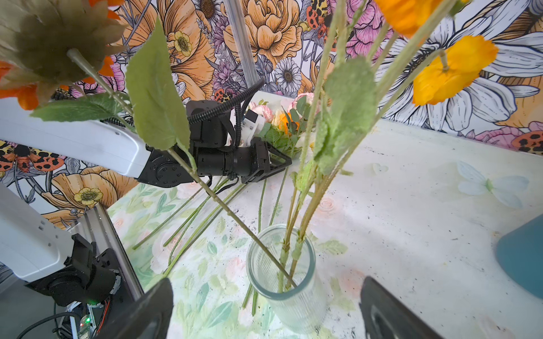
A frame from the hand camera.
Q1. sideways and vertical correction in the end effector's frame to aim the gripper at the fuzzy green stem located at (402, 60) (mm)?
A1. Move 59 millimeters to the right and 94 millimeters up.

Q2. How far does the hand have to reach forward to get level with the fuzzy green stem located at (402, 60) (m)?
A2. 0.03 meters forward.

